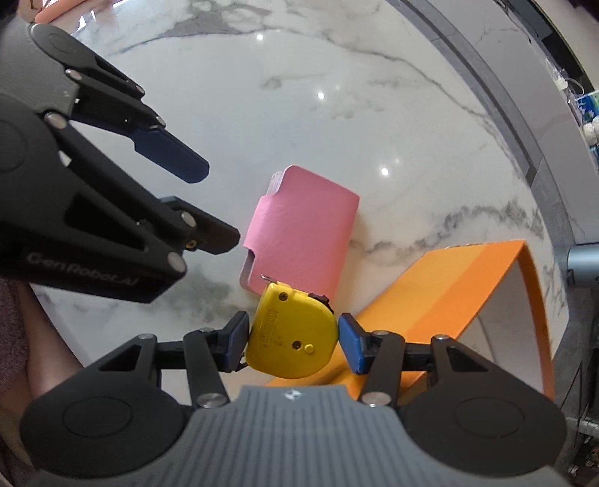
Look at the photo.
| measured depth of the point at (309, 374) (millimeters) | 140 |
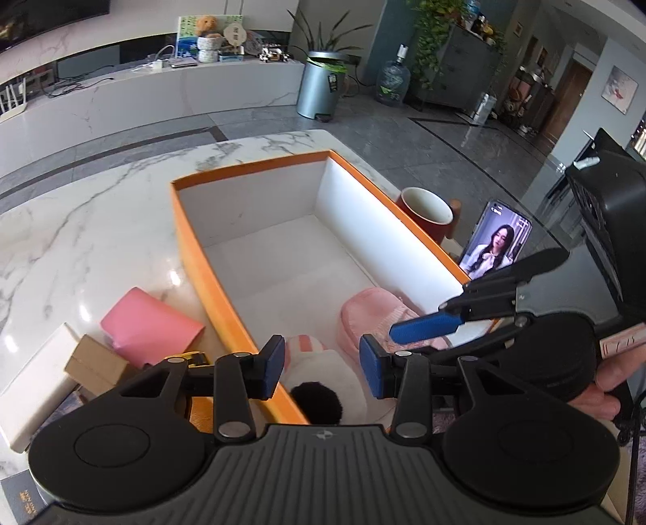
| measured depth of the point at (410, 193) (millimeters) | 408 |
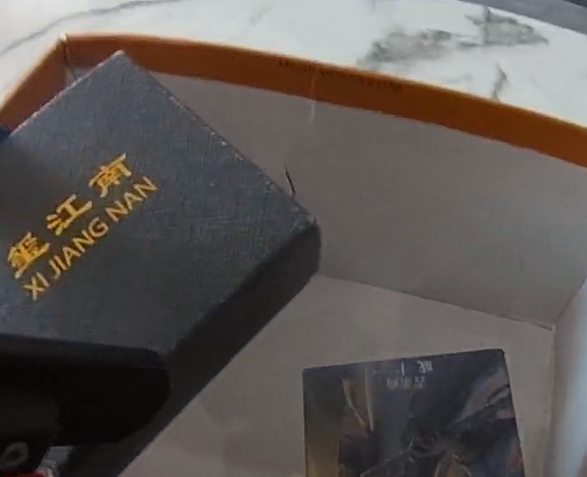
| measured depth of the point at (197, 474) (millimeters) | 219 |
